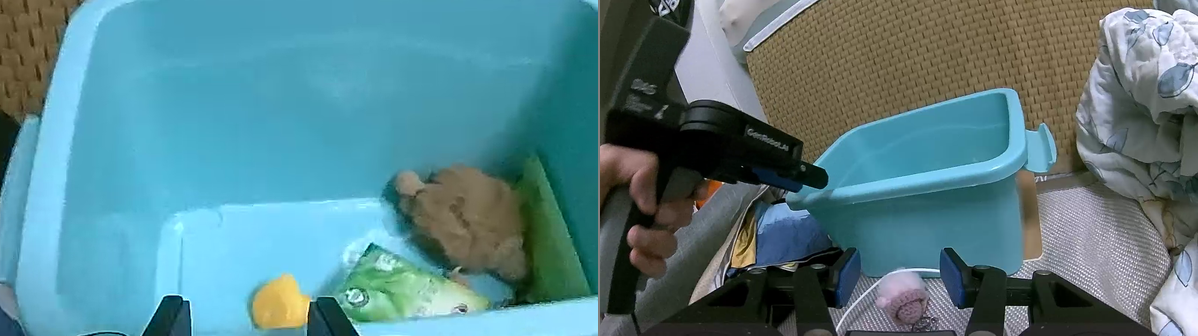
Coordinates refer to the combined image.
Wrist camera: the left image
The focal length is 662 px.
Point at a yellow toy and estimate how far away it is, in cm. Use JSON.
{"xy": [280, 302], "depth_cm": 33.5}
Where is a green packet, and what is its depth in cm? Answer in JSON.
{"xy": [399, 289], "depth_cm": 30.8}
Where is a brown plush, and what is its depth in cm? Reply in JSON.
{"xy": [470, 219], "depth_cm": 34.4}
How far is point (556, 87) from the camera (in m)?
0.32
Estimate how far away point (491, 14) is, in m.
0.30
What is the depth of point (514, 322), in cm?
18.0
